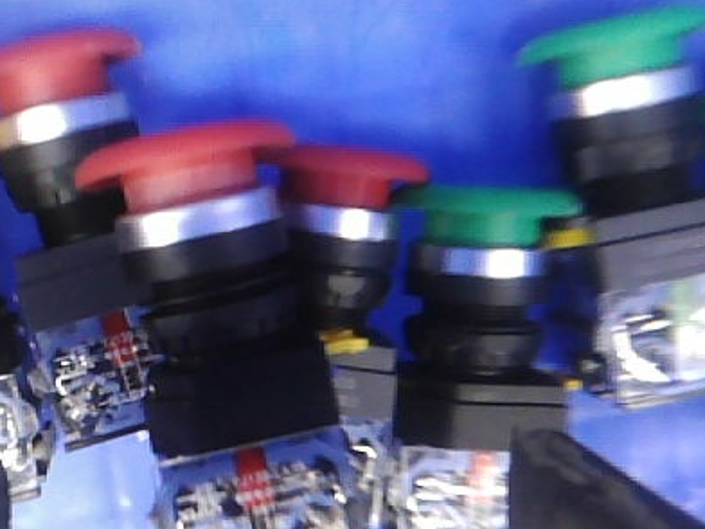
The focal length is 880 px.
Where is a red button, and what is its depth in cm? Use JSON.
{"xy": [58, 67], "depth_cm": 14.9}
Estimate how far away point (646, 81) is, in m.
0.163
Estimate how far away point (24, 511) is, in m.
0.192
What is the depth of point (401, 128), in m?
0.182
